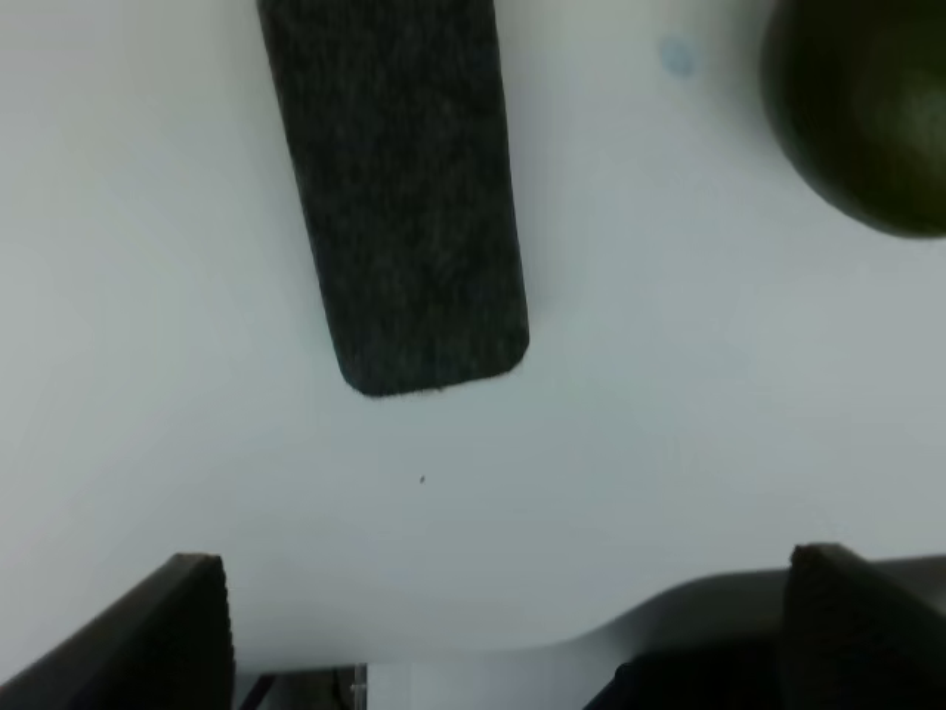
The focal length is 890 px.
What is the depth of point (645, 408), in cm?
27.2
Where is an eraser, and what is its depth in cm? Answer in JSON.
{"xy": [399, 193], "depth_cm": 20.6}
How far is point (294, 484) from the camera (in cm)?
26.3
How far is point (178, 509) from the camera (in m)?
0.26
